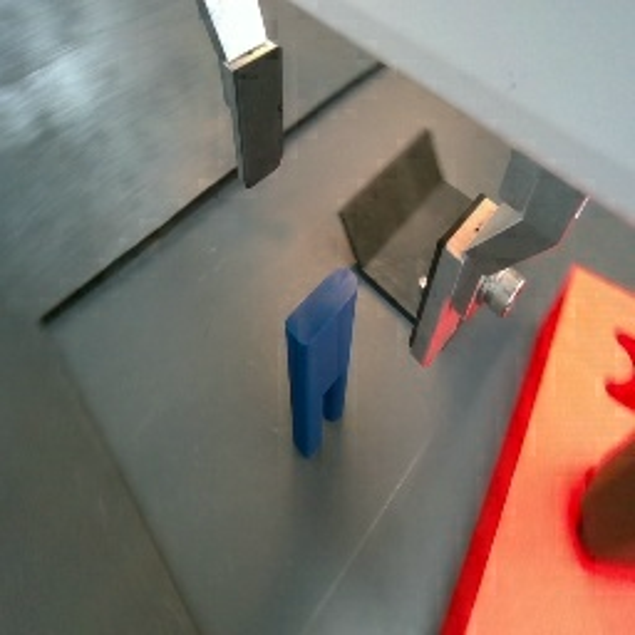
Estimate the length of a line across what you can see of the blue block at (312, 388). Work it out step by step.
Physical span ≈ 9.8 cm
Edges: (305, 455), (324, 282)
Span in the image = √((324 − 305)² + (455 − 282)²) = 174 px
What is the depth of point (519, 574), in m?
0.174
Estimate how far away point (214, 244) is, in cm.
33.8
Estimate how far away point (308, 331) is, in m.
0.174
